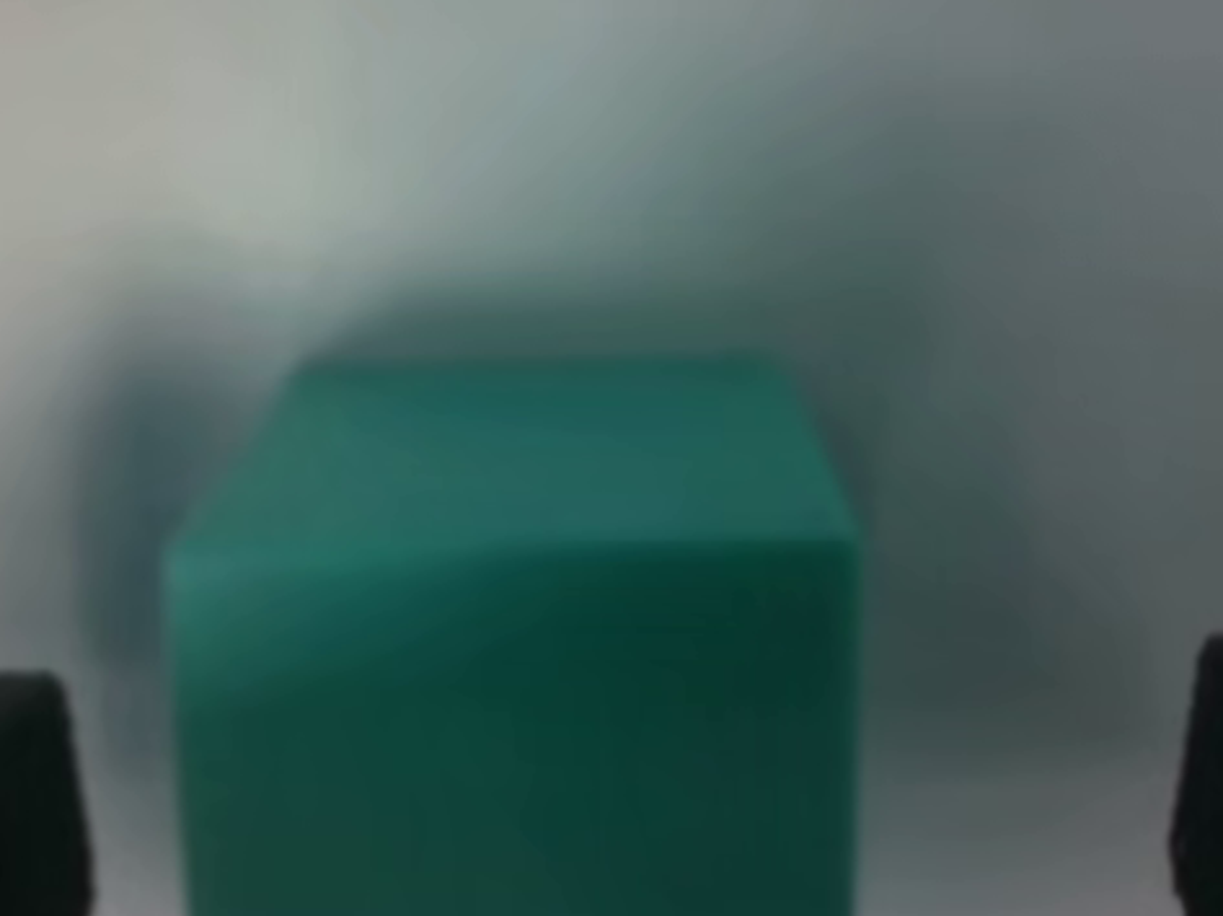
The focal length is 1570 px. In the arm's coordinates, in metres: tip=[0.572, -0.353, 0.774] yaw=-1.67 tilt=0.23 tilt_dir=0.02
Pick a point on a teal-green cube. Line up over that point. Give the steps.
Teal-green cube: at (521, 648)
Spot straight below the gripper: (596, 727)
Offset right in the picture ≈ -0.006 m
Offset up in the picture ≈ 0.012 m
Picture right, in the arm's axes = (cos(yaw), sin(yaw)) = (cos(-1.67), sin(-1.67)) = (-0.099, -0.995)
Picture up, in the arm's axes = (-sin(yaw), cos(yaw)) = (0.995, -0.099)
Move = offset right × picture right + offset up × picture up = -0.006 × (-0.099, -0.995) + 0.012 × (0.995, -0.099) = (0.013, 0.005) m
Target = tip + move = (0.572, -0.353) + (0.013, 0.005) = (0.585, -0.348) m
Distance to move = √(0.013² + 0.005²) = 0.014 m
Lined up already (within 0.02 m)? 0.014 < 0.02, so yes
